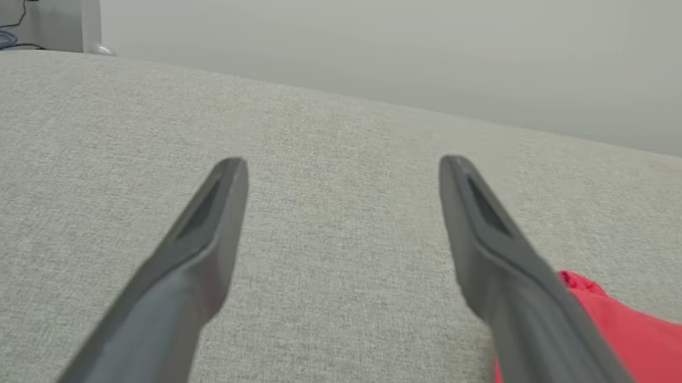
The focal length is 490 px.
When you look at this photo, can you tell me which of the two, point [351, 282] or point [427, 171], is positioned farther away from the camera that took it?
Point [427, 171]
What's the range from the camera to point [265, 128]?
39.2cm
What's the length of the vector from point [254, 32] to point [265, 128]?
35.4cm
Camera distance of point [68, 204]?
28.4cm
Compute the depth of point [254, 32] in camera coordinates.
68.9cm
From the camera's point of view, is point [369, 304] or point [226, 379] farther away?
Point [369, 304]
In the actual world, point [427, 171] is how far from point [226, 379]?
22.3cm
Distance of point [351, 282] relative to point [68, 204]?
17.3cm
